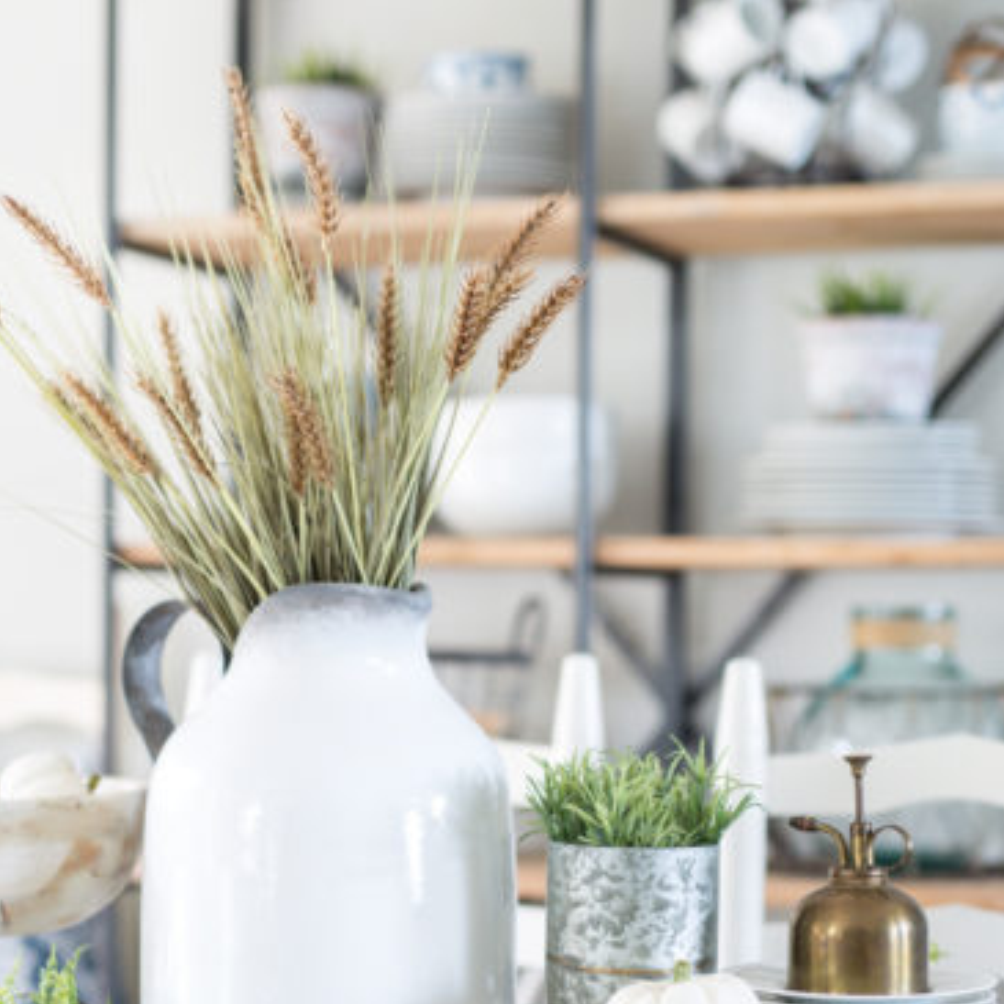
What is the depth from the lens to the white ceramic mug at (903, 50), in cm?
288.7
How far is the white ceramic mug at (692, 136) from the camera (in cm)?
288.3
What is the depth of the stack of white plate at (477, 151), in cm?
298.0
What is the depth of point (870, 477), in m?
2.809
